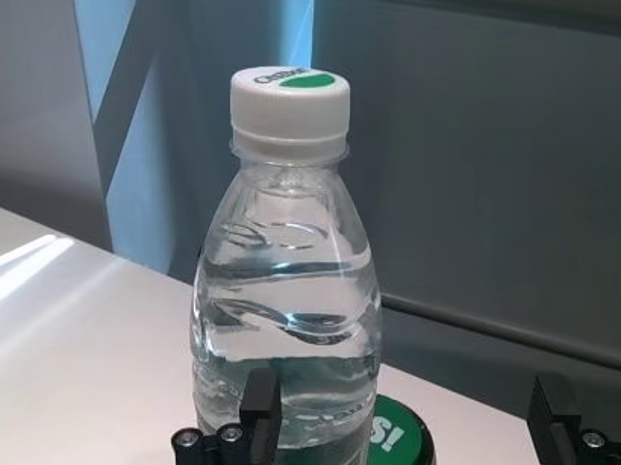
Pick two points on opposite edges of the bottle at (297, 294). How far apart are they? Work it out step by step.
Physical size ~ 5.2 cm
Opposite edges: (193, 294), (379, 294)
Size in the image = 379 - 193 = 186 px
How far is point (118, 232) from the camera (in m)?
0.586
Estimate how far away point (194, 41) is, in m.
0.627
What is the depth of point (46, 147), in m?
0.546
